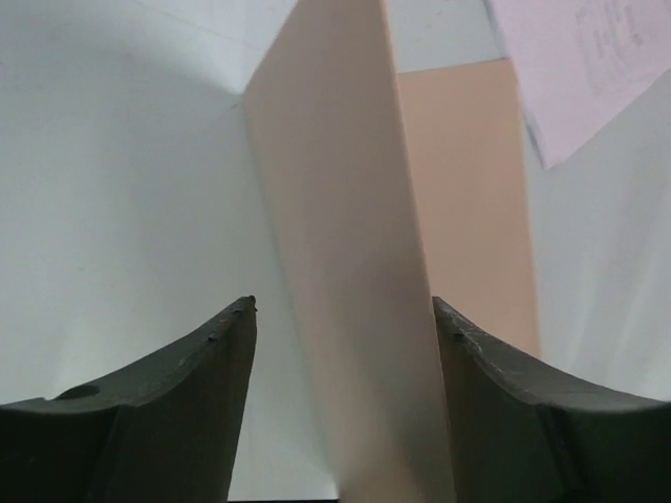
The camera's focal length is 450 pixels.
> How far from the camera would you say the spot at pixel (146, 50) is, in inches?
I'd say 10.4 inches.
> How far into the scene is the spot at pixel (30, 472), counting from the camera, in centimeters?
5.0 centimeters or so.
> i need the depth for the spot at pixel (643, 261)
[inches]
About 21.2 inches from the camera.
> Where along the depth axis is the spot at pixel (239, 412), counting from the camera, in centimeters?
That's 12.9 centimeters.
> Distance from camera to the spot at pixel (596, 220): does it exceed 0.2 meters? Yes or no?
Yes.
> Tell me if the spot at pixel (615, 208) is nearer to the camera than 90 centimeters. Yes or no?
Yes.
